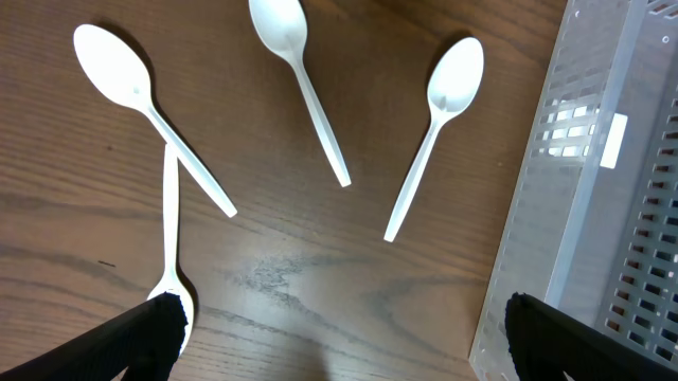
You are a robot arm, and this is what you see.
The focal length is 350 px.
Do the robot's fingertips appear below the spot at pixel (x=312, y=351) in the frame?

No.

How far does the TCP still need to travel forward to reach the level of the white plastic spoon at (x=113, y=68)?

Roughly 19.0 centimetres ahead of the tips.

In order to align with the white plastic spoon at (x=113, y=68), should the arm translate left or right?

That's left.

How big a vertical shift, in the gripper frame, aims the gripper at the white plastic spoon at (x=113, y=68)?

Just 4.4 centimetres up.

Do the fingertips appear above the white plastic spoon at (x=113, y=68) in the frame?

No.

